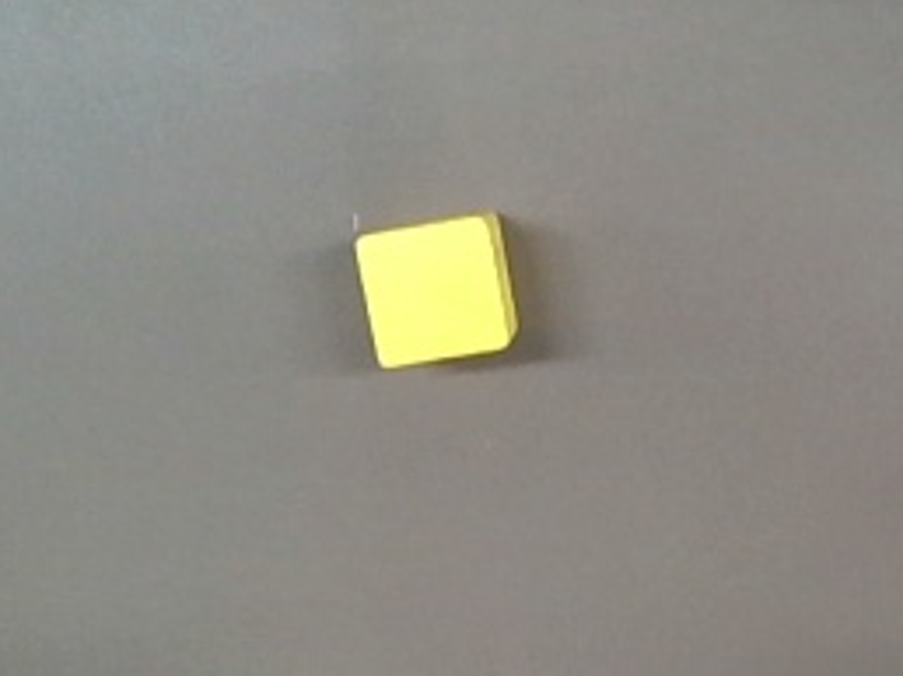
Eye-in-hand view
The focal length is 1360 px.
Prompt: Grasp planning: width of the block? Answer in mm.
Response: 56

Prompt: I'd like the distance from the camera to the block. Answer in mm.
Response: 490

